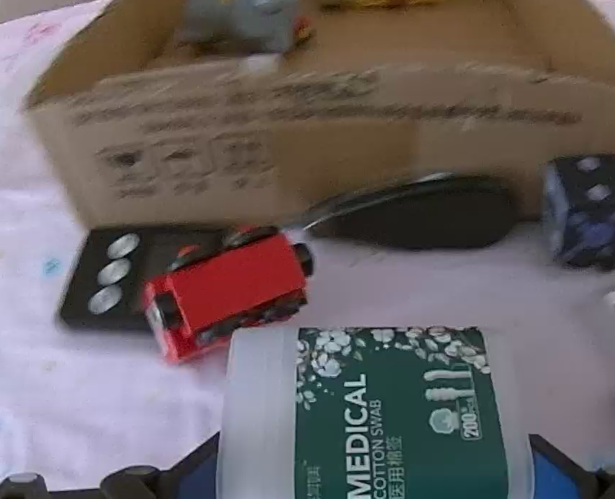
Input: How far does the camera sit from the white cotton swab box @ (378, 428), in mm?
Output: 120
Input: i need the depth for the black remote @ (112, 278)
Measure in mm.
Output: 213
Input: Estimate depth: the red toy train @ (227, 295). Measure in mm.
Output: 158
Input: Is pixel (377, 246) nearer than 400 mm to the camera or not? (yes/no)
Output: Yes
